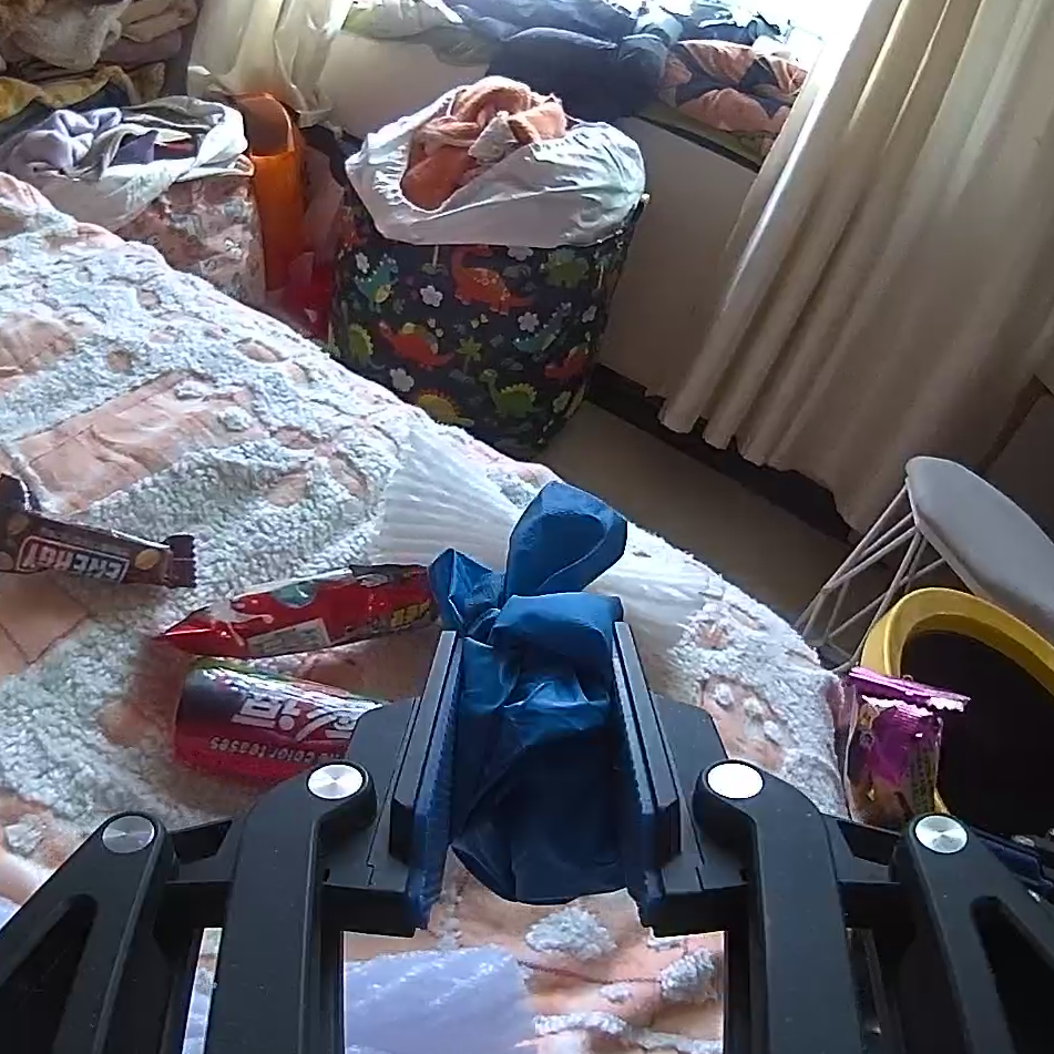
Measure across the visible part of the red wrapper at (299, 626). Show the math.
True size ~ 2.3 cm
Endpoints: (290, 582), (305, 652)
Apparent size = sqrt((305 - 290)**2 + (652 - 582)**2) = 72 px
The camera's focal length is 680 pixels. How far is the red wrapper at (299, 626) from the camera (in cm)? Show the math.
Depth = focal length * true size / apparent size = 680 * 2.3 / 72 = 21.7 cm
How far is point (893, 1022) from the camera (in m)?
0.049
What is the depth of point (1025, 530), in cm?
79.3
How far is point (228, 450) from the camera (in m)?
0.264
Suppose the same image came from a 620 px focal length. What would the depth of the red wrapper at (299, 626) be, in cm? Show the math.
Depth = focal length * true size / apparent size = 620 * 2.3 / 72 = 19.8 cm
